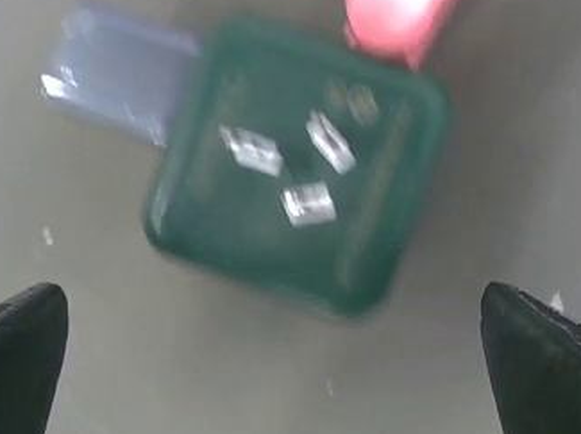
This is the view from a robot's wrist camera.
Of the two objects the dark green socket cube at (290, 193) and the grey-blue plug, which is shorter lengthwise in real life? The grey-blue plug
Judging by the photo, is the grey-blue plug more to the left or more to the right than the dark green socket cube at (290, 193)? Left
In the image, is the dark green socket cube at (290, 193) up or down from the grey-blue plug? Down
